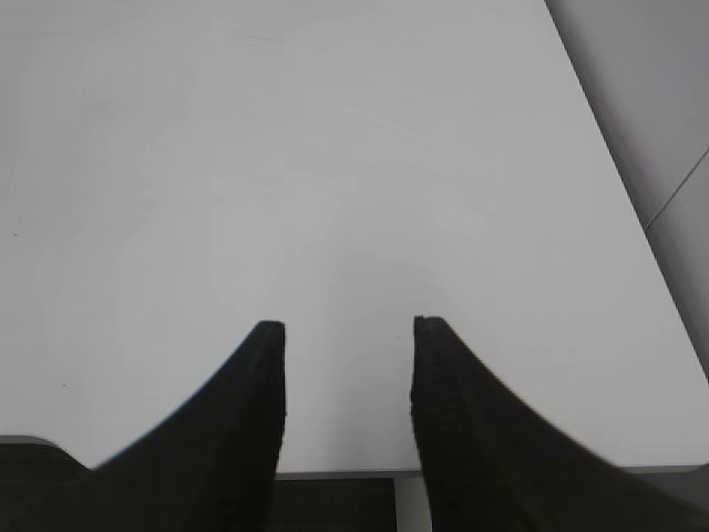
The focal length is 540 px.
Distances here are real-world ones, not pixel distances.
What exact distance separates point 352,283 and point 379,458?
0.126 m

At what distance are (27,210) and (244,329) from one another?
20.5 cm

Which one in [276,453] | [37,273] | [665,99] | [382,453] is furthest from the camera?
[665,99]

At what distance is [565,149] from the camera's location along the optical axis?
507mm

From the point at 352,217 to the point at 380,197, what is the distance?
0.032 m

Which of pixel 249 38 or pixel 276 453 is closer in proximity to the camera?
pixel 276 453

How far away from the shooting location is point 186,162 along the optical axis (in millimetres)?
468

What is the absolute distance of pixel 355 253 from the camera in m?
0.425

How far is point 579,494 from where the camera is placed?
0.061 m

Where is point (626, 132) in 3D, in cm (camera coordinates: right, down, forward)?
(25.5, -10.7, 51.9)

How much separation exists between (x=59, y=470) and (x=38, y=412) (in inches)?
1.62

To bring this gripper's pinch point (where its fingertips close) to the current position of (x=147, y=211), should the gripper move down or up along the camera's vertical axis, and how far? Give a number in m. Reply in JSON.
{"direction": "up", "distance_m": 0.053}

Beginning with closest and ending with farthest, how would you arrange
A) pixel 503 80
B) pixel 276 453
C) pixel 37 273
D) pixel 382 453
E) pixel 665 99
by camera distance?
pixel 276 453
pixel 382 453
pixel 37 273
pixel 665 99
pixel 503 80

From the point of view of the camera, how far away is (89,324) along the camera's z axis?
0.378 meters

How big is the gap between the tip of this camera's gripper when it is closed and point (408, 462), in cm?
24.7

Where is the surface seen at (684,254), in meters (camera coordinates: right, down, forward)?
(0.261, 0.007, 0.438)

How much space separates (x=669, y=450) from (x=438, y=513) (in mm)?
327

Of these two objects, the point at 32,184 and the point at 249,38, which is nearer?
the point at 32,184

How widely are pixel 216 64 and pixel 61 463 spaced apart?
1.244ft

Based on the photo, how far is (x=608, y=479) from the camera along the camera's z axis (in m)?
0.064

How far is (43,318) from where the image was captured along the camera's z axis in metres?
0.378

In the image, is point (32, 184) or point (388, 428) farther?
point (32, 184)

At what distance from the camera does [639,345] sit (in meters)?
0.395

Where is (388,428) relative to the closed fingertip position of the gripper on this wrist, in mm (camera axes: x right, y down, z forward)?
(21, 92, 229)

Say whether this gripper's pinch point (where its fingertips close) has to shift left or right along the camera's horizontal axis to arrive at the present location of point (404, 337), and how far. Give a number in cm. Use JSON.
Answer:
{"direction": "right", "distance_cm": 3.5}

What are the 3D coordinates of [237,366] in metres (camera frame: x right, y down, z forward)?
(-0.021, 0.021, 0.095)

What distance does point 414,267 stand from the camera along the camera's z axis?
42.1 cm
